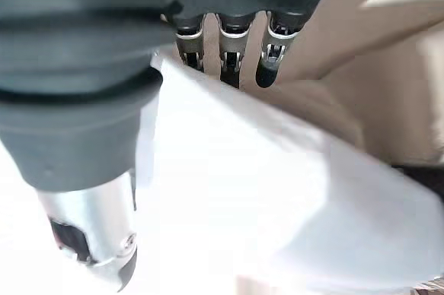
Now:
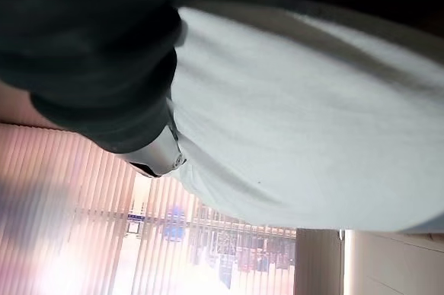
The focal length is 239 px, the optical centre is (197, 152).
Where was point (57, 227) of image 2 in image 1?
out of view
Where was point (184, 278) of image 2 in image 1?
out of view
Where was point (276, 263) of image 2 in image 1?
out of view
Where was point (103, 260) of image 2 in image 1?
out of view
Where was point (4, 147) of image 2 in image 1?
out of view
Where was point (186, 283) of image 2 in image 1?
out of view
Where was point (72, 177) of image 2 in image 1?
out of view
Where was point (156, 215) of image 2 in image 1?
out of view
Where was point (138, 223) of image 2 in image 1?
out of view
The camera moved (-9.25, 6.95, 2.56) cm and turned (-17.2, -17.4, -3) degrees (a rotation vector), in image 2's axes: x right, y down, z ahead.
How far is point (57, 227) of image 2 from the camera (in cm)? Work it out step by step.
In image 1: out of view, so can't triangulate
Depth ≈ 173.1 cm
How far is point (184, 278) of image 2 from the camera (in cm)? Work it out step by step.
In image 1: out of view, so can't triangulate
Depth ≈ 159.7 cm
